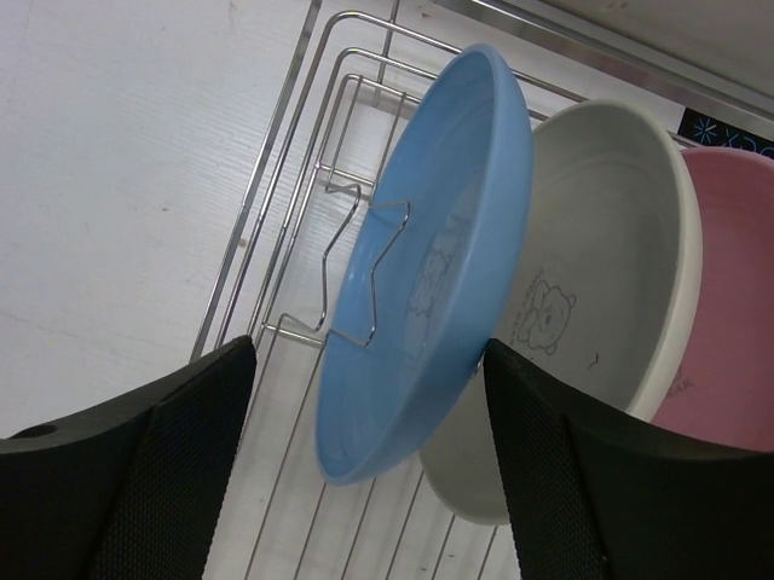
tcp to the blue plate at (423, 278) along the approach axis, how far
7.6 centimeters
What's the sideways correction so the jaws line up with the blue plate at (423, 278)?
2.4 centimeters to the right
